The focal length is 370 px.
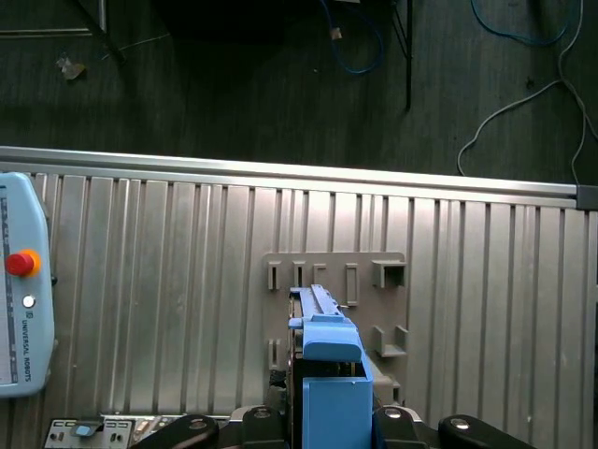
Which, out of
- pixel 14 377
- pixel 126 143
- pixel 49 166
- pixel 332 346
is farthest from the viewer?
pixel 126 143

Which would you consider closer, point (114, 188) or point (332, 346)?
point (332, 346)

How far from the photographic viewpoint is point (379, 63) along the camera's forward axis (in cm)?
141.4

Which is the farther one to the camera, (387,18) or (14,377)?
(387,18)

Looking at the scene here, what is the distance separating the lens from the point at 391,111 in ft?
4.622

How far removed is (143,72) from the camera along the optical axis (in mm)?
1372

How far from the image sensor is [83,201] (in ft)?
1.740

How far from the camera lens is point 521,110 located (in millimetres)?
1437

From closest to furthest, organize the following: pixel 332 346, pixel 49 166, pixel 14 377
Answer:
1. pixel 332 346
2. pixel 14 377
3. pixel 49 166

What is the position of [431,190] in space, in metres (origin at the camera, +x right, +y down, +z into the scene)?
(0.199, -0.059, 0.556)

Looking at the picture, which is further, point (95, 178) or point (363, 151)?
point (363, 151)

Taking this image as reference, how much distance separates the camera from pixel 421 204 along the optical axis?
556 mm

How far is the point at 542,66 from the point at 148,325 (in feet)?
5.550

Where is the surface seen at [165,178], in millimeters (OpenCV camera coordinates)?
(-194, -74, 537)

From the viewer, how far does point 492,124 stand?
1428 mm

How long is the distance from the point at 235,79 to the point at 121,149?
494mm

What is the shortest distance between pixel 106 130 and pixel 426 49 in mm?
1253

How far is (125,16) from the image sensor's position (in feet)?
4.522

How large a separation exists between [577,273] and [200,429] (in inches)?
25.61

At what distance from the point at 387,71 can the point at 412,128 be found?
241mm

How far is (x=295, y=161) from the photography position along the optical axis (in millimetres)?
1382

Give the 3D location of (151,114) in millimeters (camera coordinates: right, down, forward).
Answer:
(-547, -426, 1364)

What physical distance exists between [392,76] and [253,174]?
109.4 centimetres
